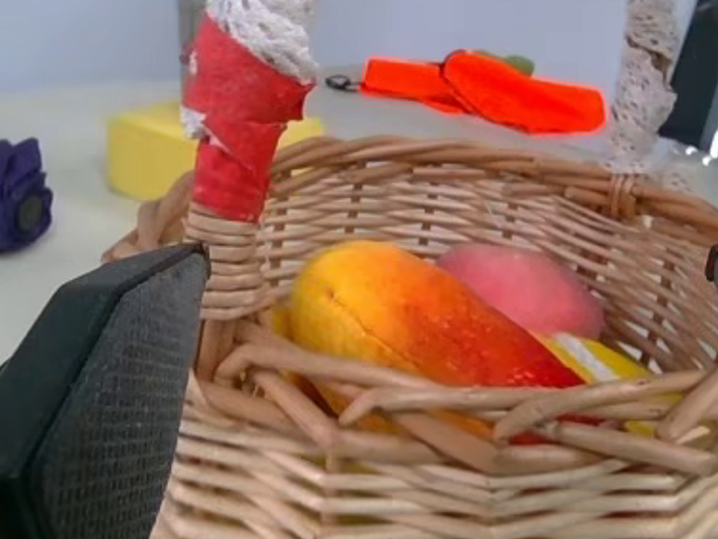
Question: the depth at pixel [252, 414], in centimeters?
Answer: 15.2 centimeters.

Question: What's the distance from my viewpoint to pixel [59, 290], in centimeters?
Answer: 8.0 centimeters.

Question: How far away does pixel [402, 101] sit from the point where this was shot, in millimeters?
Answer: 795 millimeters.

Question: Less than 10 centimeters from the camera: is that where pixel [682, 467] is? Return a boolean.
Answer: False

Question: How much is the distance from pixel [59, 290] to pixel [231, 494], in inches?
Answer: 3.9 inches.

